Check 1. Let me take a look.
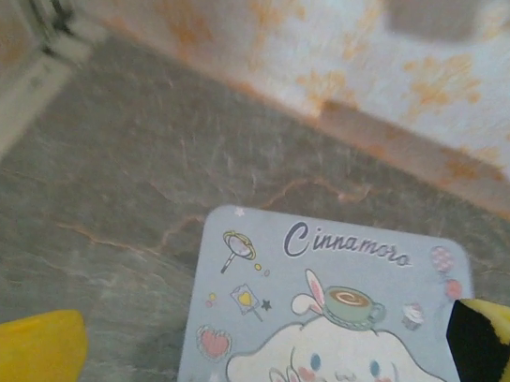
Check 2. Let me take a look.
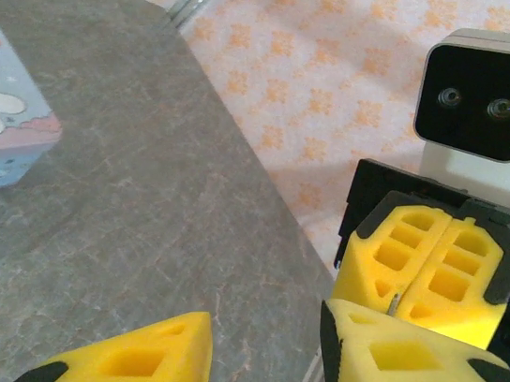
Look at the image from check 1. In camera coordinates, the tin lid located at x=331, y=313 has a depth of 21.3 cm.
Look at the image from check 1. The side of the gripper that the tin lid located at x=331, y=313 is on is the right.
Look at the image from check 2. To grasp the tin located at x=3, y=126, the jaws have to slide left.
